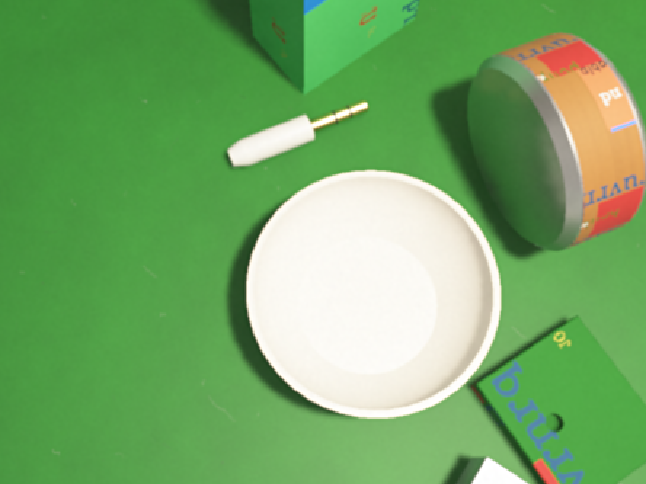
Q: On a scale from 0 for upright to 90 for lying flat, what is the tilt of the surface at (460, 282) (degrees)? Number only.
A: 40
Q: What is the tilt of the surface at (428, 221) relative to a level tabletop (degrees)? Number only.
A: 56
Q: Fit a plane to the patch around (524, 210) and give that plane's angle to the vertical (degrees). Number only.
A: 0
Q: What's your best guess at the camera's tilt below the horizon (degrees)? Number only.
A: 73
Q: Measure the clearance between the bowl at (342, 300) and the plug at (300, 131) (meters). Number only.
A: 0.04
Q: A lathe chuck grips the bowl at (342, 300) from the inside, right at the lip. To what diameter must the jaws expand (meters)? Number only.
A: 0.10
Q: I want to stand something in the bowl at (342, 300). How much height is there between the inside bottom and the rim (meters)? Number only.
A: 0.03
